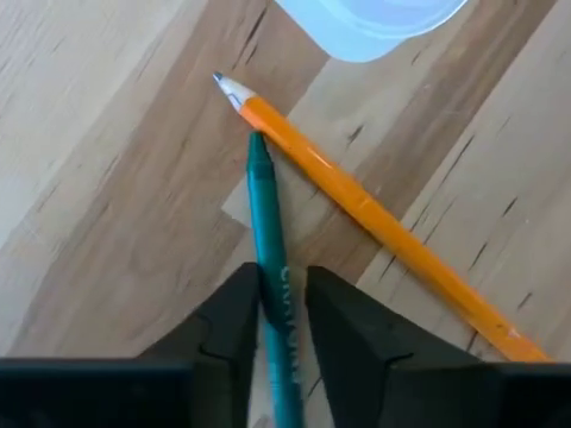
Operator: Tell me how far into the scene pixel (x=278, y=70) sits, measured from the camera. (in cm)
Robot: It's roughly 10 centimeters from the lens.
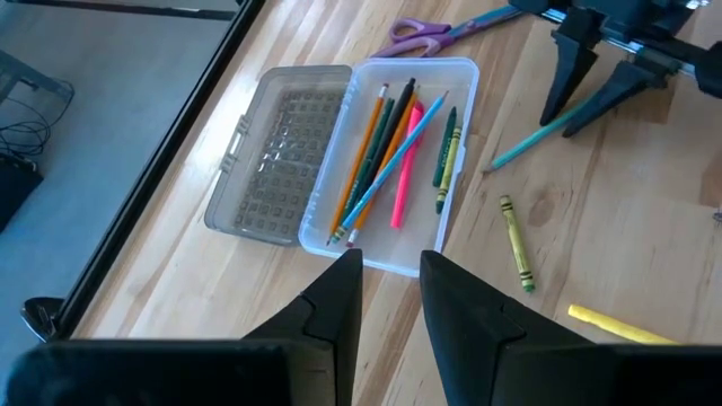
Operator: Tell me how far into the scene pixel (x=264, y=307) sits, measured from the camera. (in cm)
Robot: It's roughly 38 centimeters from the lens.
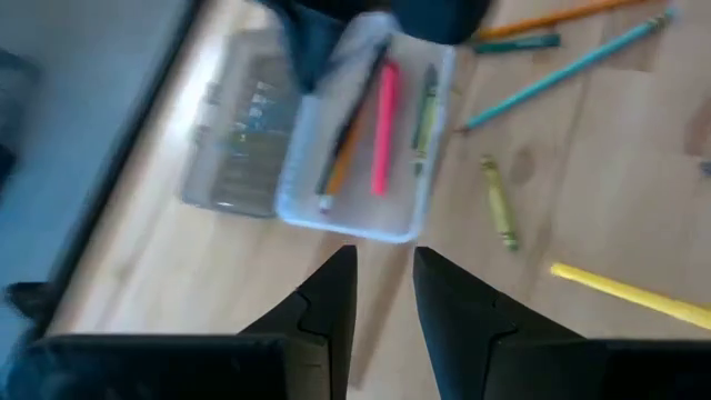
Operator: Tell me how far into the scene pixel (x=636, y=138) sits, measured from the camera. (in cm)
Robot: It's roughly 27 centimeters from the lens.
